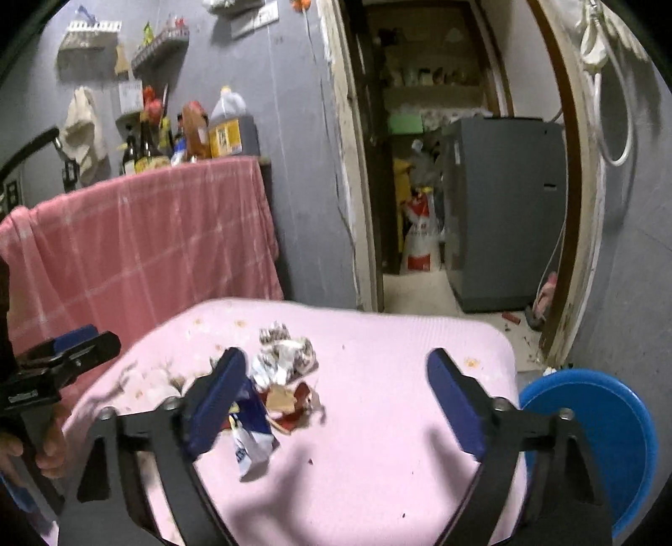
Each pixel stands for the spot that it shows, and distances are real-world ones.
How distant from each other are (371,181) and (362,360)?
0.61m

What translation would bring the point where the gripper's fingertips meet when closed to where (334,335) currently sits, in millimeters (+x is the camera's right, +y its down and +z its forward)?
(1, 25, 155)

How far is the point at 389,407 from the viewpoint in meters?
0.18

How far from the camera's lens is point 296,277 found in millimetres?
799

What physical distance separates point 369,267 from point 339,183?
25.1 centimetres

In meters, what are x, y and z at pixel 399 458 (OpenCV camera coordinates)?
(0.043, 0.116, 0.134)

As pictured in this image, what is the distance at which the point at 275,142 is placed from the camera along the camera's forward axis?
2.076 feet

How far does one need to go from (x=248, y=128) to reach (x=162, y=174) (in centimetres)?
35.4

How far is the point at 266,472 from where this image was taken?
0.13 m

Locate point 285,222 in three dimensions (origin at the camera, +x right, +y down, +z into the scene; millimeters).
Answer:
(-138, -168, 729)

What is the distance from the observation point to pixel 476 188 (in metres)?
0.83

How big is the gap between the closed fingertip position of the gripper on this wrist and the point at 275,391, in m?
0.08

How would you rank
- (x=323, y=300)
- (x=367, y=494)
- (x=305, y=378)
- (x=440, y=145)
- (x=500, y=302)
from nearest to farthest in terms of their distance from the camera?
1. (x=367, y=494)
2. (x=305, y=378)
3. (x=323, y=300)
4. (x=500, y=302)
5. (x=440, y=145)

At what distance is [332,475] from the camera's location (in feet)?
0.43

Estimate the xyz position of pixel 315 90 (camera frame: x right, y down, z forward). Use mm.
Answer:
(-48, -499, 544)

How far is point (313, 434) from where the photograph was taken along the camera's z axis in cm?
16.6

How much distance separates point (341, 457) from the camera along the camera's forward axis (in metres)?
0.14

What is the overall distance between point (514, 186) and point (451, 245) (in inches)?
19.77

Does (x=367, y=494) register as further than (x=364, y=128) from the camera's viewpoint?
No

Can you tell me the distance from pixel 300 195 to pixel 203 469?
0.67 metres

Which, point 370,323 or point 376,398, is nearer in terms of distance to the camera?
point 376,398

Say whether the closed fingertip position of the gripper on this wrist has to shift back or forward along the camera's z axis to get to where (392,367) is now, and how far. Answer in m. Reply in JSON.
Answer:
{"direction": "forward", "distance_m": 0.092}

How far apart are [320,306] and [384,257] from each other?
2.762ft

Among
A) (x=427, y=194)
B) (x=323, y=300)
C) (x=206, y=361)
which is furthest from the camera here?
(x=427, y=194)

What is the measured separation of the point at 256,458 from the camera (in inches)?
5.16

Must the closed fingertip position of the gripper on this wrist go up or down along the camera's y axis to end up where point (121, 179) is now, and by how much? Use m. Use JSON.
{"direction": "up", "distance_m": 0.188}
